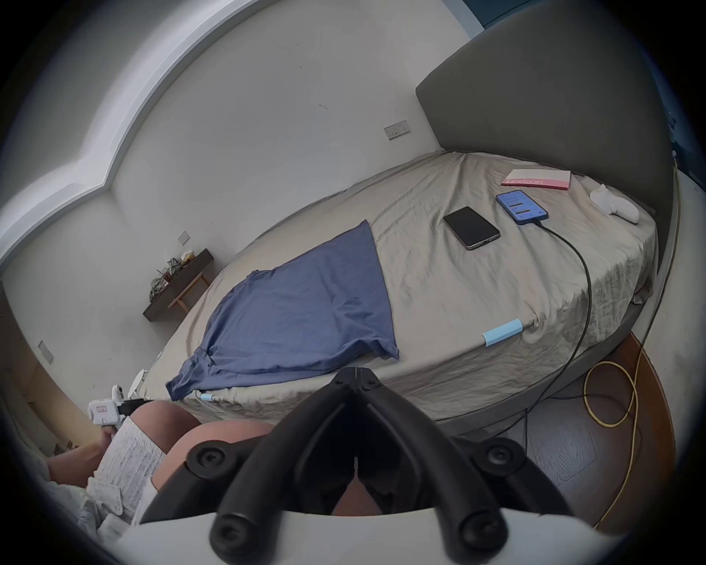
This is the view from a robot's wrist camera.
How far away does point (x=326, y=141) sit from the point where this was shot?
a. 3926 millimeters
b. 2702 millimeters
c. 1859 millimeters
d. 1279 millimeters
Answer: d
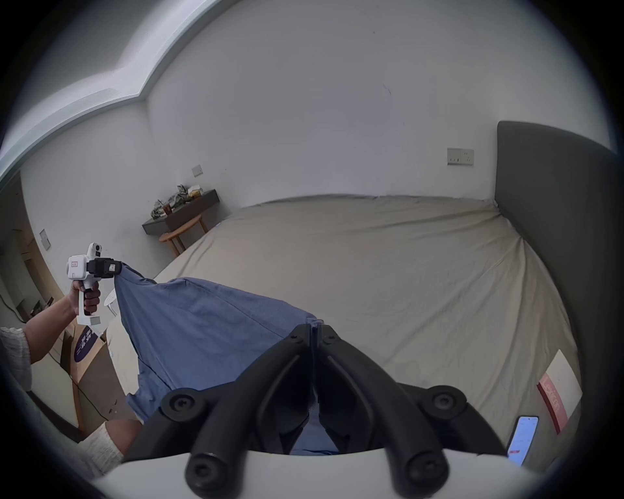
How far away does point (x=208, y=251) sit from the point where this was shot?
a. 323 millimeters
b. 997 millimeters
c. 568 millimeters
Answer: b
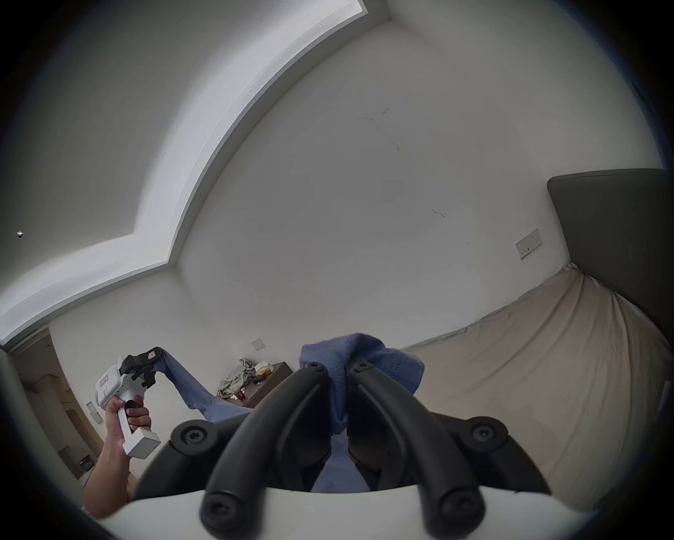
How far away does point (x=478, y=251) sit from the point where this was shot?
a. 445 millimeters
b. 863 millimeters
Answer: b
